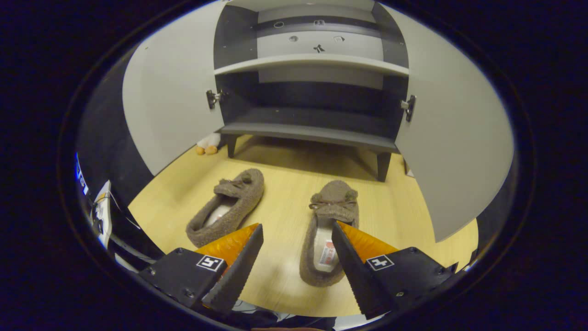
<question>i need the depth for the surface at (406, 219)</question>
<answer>252 millimetres</answer>
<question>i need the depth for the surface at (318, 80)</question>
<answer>450 millimetres</answer>
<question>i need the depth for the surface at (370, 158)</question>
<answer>439 millimetres</answer>
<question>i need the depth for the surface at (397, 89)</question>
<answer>256 millimetres</answer>
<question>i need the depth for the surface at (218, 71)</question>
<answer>270 millimetres</answer>
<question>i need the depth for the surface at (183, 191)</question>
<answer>343 millimetres</answer>
